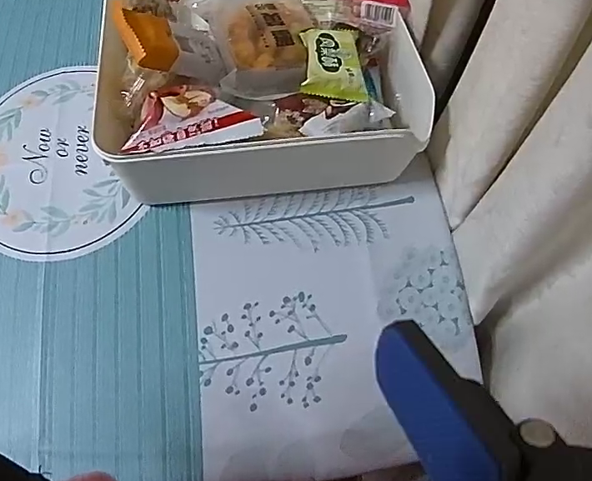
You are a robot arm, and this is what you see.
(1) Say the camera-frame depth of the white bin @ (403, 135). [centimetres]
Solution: About 36.5 centimetres from the camera.
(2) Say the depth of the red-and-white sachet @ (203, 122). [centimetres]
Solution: About 33.6 centimetres from the camera.
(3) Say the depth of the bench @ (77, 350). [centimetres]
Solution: About 35.9 centimetres from the camera.
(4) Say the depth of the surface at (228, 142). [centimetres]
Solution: About 33.7 centimetres from the camera.
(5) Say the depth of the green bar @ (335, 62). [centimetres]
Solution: About 37.7 centimetres from the camera.
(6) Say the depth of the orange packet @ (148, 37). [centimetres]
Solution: About 31.4 centimetres from the camera.
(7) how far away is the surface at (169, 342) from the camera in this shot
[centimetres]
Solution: 37.0 centimetres.
